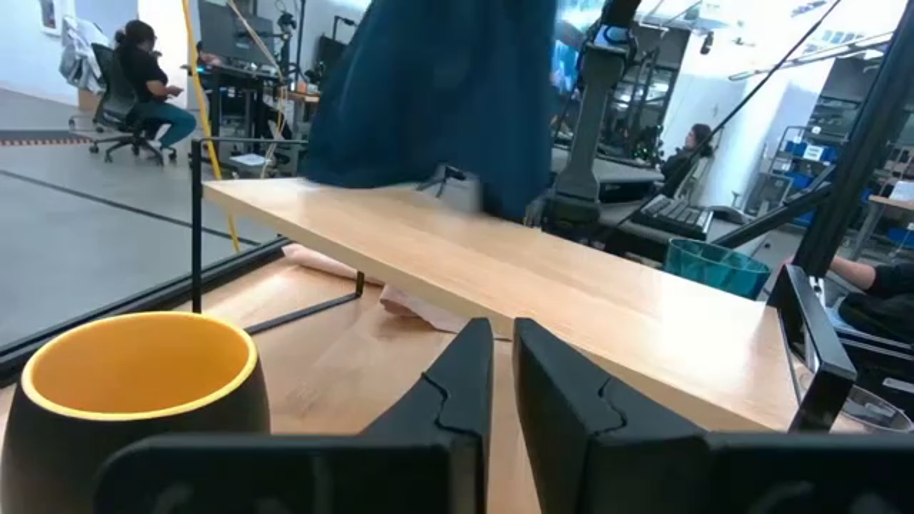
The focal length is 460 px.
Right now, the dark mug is 21.6 cm from the gripper tips.
